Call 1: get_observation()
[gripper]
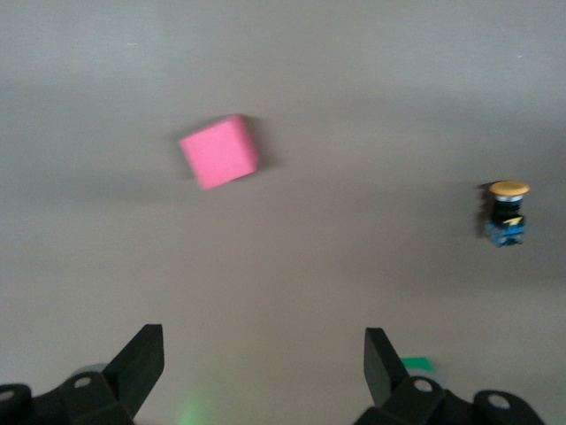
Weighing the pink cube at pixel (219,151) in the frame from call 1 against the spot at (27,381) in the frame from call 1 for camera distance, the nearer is the pink cube at pixel (219,151) in the frame from call 1.
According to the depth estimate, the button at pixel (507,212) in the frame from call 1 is 42.3 cm from the camera.
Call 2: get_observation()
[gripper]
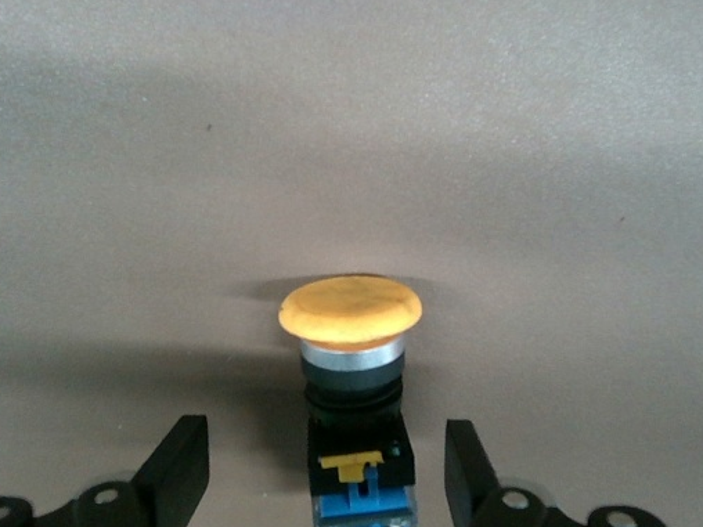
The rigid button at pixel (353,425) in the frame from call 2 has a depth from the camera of 14.2 cm.
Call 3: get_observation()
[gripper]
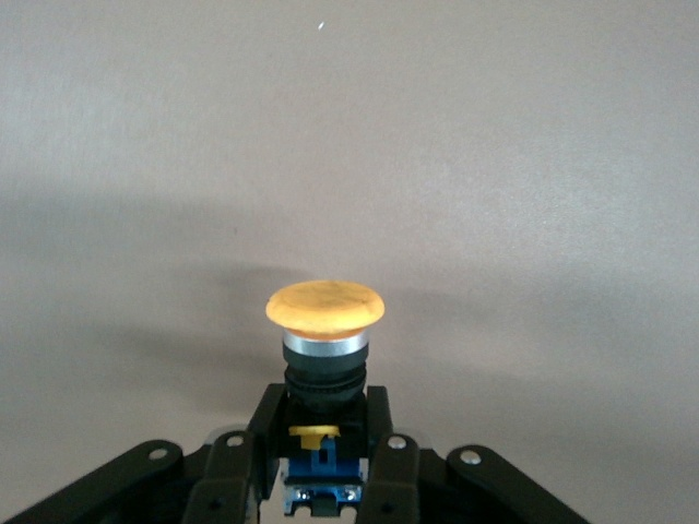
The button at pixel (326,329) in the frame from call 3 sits 12.4 cm from the camera.
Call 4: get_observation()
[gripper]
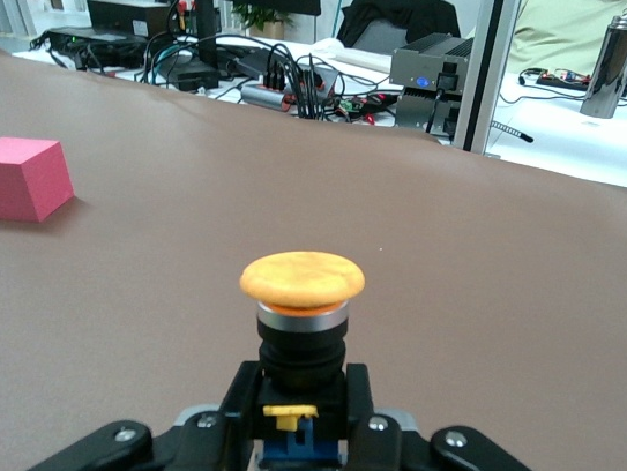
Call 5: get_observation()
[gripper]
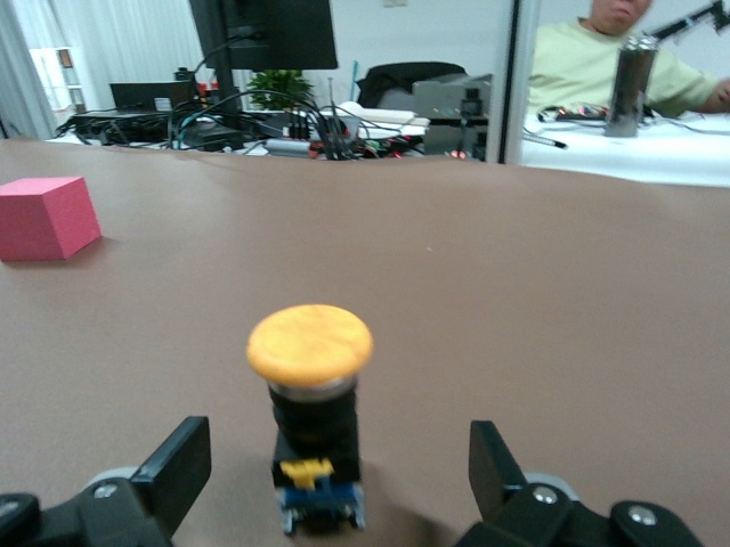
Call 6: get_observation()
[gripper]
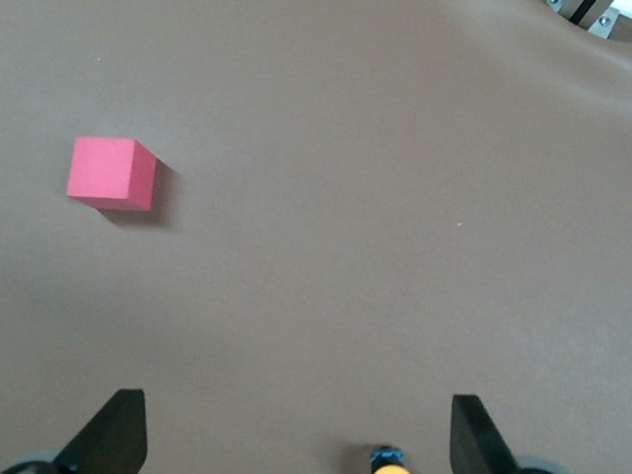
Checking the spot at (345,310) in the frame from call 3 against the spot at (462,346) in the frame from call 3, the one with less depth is the spot at (345,310) in the frame from call 3.
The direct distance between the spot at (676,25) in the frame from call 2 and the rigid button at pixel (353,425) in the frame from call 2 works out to 14.4 cm.
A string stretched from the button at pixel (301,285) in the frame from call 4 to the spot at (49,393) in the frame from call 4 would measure 22.1 cm.
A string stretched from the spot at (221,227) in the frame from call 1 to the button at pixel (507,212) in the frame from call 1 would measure 36.4 cm.
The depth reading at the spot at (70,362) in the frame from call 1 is 55.3 cm.
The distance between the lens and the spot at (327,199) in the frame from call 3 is 21.5 cm.
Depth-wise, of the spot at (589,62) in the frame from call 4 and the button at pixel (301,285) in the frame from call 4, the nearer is the button at pixel (301,285) in the frame from call 4.
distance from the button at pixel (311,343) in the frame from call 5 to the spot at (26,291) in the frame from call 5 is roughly 31.7 cm
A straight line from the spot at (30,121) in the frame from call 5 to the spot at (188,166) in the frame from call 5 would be 68.4 cm long.
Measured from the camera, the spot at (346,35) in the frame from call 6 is 56.1 cm away.
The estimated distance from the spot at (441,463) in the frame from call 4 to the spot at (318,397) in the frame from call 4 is 3.8 cm.
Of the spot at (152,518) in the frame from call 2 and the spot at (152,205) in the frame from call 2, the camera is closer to the spot at (152,518) in the frame from call 2.
